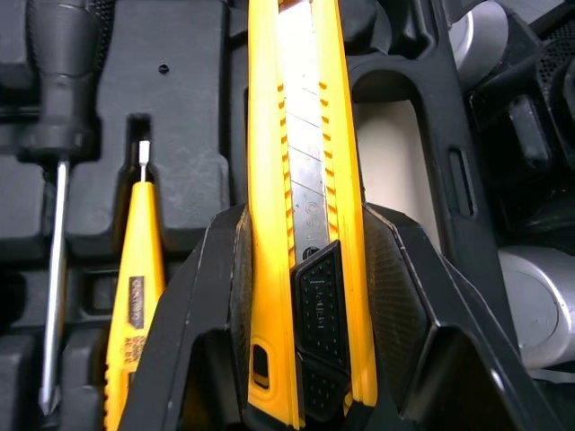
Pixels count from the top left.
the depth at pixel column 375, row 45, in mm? 141 mm
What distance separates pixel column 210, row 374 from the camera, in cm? 6.1 cm
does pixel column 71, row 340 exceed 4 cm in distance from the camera yep
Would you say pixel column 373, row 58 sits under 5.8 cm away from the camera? nope
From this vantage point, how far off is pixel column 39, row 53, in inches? 4.8 in
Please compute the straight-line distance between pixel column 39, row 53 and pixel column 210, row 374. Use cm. 12.8 cm
